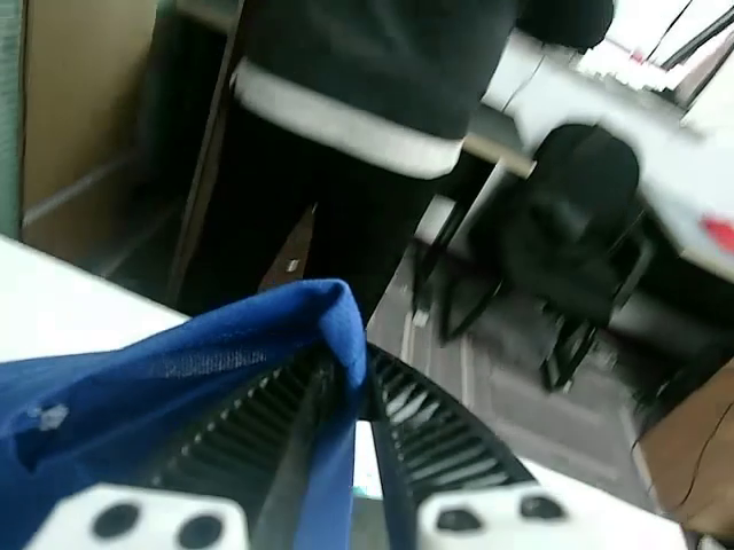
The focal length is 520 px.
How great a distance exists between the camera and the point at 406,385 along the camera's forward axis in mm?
116

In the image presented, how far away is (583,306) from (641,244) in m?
0.33

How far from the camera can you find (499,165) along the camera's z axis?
180.3 cm

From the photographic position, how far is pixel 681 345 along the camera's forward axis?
214.0 cm

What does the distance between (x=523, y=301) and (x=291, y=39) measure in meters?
1.73

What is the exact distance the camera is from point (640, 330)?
7.068 ft

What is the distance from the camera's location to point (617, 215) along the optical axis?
1.80 metres

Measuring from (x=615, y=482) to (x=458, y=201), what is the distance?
3.484 feet

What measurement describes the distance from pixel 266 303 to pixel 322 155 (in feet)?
2.24

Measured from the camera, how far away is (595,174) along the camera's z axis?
5.734 feet

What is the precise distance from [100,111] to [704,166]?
194.5 cm

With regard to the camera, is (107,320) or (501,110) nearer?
(107,320)

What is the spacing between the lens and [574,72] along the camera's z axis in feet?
5.88

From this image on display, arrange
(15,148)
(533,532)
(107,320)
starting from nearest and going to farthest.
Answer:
(533,532), (107,320), (15,148)

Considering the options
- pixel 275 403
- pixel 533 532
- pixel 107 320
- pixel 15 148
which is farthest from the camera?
pixel 15 148

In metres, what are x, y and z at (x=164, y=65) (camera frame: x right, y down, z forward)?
(-0.611, -0.596, 1.476)

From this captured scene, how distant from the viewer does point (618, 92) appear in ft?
5.91

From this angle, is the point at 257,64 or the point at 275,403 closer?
the point at 275,403

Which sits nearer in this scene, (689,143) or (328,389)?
(328,389)

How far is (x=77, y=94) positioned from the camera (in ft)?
3.92

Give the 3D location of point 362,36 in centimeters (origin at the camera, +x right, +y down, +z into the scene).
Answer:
(-2.2, -31.7, 68.6)

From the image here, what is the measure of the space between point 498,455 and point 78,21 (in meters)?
1.32

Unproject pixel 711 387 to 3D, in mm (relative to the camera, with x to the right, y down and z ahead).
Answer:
(1071, 363, 1674)
